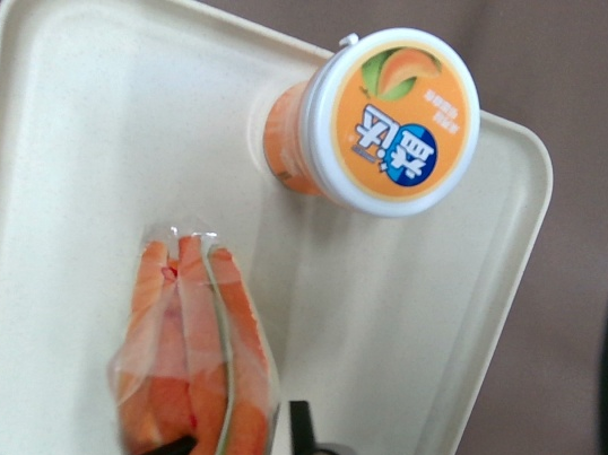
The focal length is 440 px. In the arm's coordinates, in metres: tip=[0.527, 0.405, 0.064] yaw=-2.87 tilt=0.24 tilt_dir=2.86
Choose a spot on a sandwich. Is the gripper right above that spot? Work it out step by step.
Sandwich: at (194, 362)
Spot straight below the gripper: (250, 421)
Offset right in the picture ≈ -0.017 m
Offset up in the picture ≈ 0.031 m
Picture right, in the arm's axes = (cos(yaw), sin(yaw)) = (cos(-2.87), sin(-2.87)) = (-0.963, -0.268)
Picture up, in the arm's axes = (-sin(yaw), cos(yaw)) = (0.268, -0.963)
Move = offset right * picture right + offset up * picture up = -0.017 * (-0.963, -0.268) + 0.031 * (0.268, -0.963) = (0.025, -0.025) m
New position = tip + move = (0.527, 0.405) + (0.025, -0.025) = (0.552, 0.380) m
Distance to move = sqrt(0.025^2 + (-0.025)^2) = 0.035 m
Lined up (within 0.02 m)? 0.035 >= 0.02, so no
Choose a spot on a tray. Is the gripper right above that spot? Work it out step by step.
Tray: at (80, 136)
Spot straight below the gripper: (250, 421)
Offset right in the picture ≈ -0.059 m
Offset up in the picture ≈ 0.102 m
Picture right, in the arm's axes = (cos(yaw), sin(yaw)) = (cos(-2.87), sin(-2.87)) = (-0.963, -0.268)
Picture up, in the arm's axes = (-sin(yaw), cos(yaw)) = (0.268, -0.963)
Move = offset right * picture right + offset up * picture up = -0.059 * (-0.963, -0.268) + 0.102 * (0.268, -0.963) = (0.084, -0.082) m
New position = tip + move = (0.527, 0.405) + (0.084, -0.082) = (0.611, 0.323) m
Distance to move = sqrt(0.084^2 + (-0.082)^2) = 0.117 m
Lined up (within 0.02 m)? 0.117 >= 0.02, so no
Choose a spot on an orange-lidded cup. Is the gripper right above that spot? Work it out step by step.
Orange-lidded cup: at (384, 119)
Spot straight below the gripper: (250, 421)
Offset right in the picture ≈ 0.041 m
Offset up in the picture ≈ 0.101 m
Picture right, in the arm's axes = (cos(yaw), sin(yaw)) = (cos(-2.87), sin(-2.87)) = (-0.963, -0.268)
Picture up, in the arm's axes = (-sin(yaw), cos(yaw)) = (0.268, -0.963)
Move = offset right * picture right + offset up * picture up = 0.041 * (-0.963, -0.268) + 0.101 * (0.268, -0.963) = (-0.012, -0.108) m
New position = tip + move = (0.527, 0.405) + (-0.012, -0.108) = (0.515, 0.297) m
Distance to move = sqrt((-0.012)^2 + (-0.108)^2) = 0.109 m
Lined up (within 0.02 m)? 0.109 >= 0.02, so no
